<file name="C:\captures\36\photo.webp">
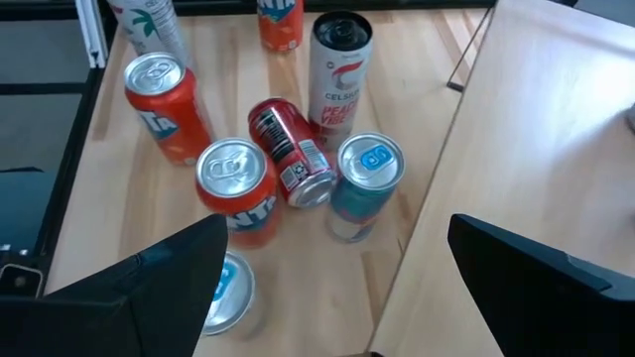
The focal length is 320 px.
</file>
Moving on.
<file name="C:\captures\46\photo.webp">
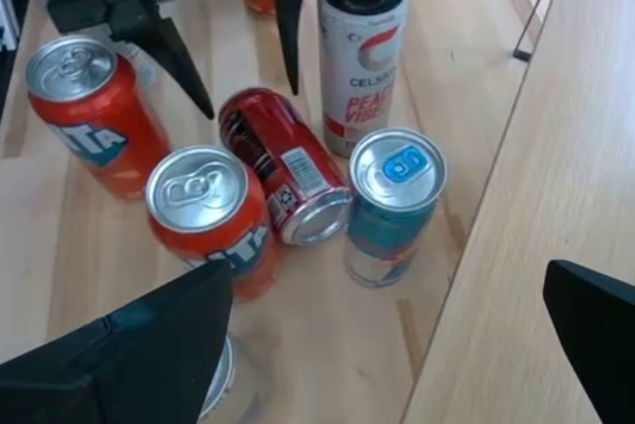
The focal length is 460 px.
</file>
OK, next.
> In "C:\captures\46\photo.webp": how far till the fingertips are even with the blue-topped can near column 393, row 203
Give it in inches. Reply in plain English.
I'd say 4.9 in.
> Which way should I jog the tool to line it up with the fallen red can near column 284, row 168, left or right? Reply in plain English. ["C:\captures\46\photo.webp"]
Left for the fallen red can near column 284, row 168.
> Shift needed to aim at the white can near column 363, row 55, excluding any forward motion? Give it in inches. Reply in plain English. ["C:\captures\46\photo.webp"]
I'd say 0.3 in to the left and 1.7 in up.
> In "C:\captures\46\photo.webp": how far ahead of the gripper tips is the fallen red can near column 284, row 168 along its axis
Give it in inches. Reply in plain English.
About 8.3 in along the axis.
